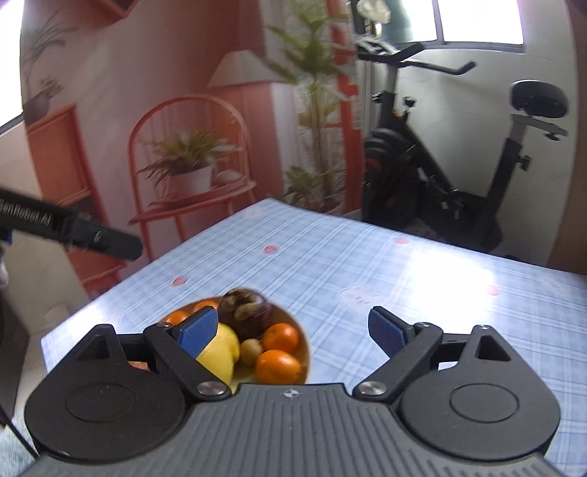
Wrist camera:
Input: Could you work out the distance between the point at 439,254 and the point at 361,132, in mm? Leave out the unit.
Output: 842
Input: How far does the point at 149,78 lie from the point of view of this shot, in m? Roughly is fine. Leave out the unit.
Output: 0.64
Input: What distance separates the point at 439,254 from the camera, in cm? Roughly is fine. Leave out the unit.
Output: 39
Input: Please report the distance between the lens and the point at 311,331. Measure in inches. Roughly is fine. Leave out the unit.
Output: 12
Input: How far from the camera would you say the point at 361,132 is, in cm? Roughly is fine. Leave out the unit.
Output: 107
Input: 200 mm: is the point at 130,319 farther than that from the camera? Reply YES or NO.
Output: YES
